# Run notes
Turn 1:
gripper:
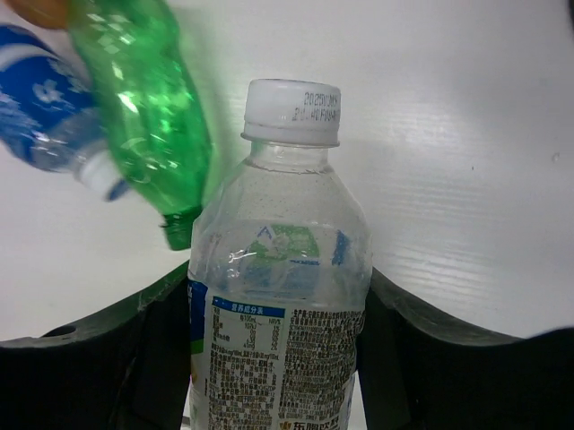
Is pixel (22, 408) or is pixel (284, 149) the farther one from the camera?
Pixel (284, 149) is more distant.
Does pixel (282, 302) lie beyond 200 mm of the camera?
no
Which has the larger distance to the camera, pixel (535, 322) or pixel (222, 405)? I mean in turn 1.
That would be pixel (535, 322).
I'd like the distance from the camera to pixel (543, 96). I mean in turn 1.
Approximately 203 mm.
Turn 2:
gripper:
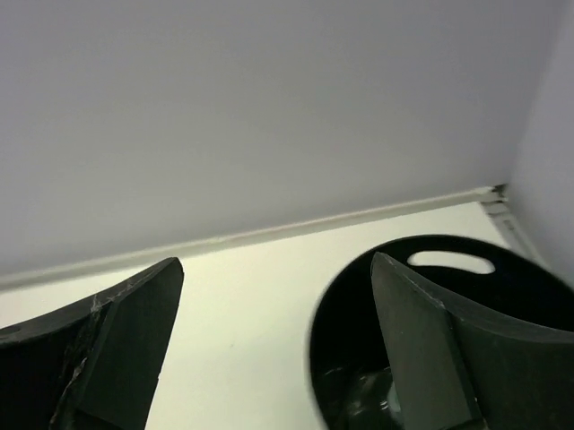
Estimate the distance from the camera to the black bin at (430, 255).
Maybe 310 mm.
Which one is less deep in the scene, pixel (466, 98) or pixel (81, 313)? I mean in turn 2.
Pixel (81, 313) is nearer the lens.
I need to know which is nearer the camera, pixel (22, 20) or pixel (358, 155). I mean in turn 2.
Pixel (22, 20), by the look of it.
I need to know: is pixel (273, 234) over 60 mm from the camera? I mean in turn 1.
yes
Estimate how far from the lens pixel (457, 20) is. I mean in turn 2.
Depth: 435 mm.
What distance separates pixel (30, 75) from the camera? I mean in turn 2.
Around 452 mm.
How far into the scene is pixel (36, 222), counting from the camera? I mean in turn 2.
It's 632 mm away.
